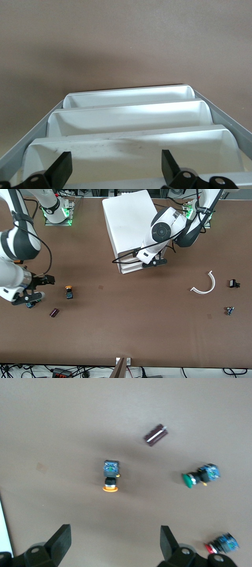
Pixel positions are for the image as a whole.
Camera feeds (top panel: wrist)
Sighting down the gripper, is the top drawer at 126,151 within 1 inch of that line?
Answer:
yes
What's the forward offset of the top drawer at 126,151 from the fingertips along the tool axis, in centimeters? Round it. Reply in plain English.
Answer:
Ignoring sideways offset, the top drawer at 126,151 is ahead of the fingertips along the gripper's pointing direction by 3 centimeters.
